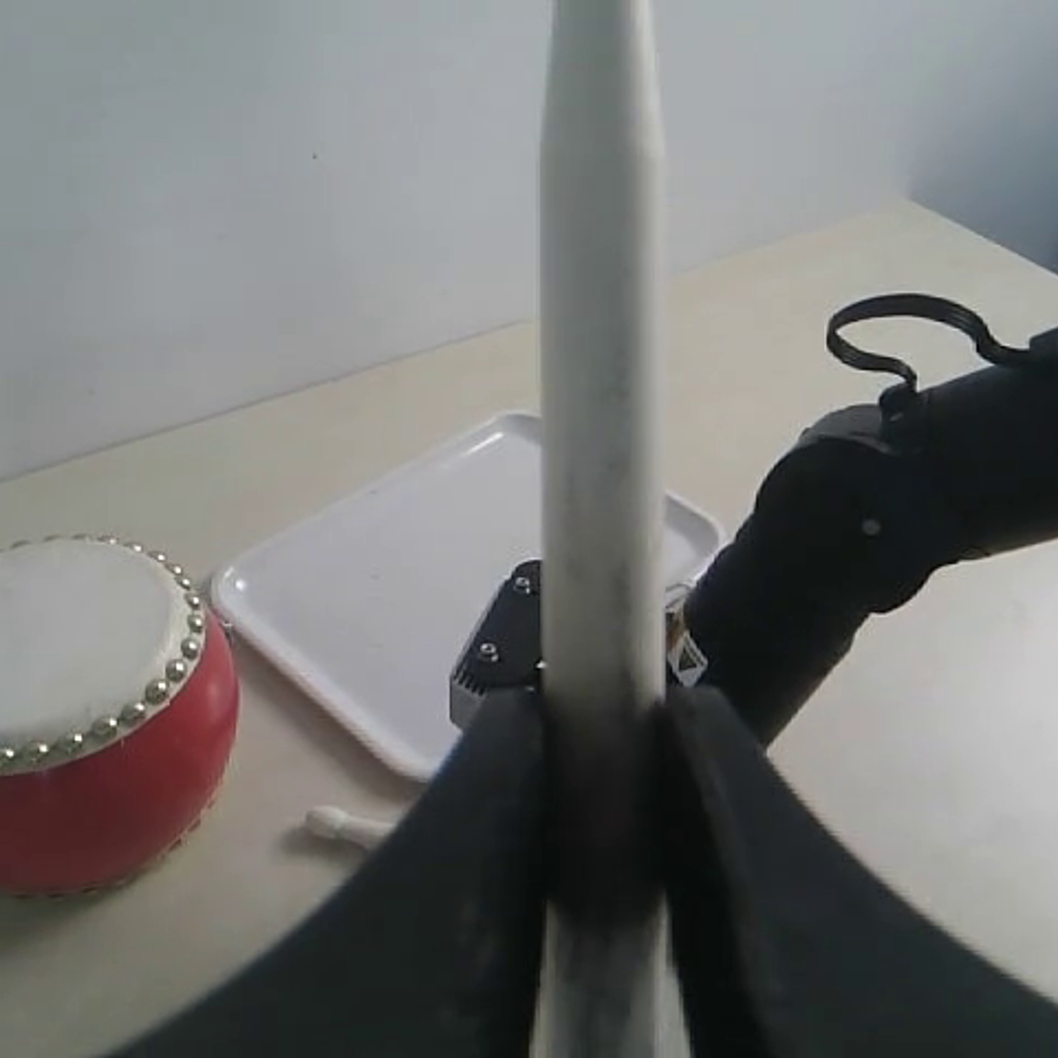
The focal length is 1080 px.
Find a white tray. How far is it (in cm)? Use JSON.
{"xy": [362, 600], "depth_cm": 60.3}
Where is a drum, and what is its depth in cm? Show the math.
Pixel: (62, 682)
Edges: (63, 538), (63, 891)
Span in the image = 891 - 538 = 353 px
Actual span ≈ 14.5 cm
Depth = focal length * actual span / span in the image = 1080 * 14.5 / 353 = 44.4 cm
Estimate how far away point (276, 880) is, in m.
0.475
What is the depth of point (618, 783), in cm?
10.8
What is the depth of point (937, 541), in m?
0.383
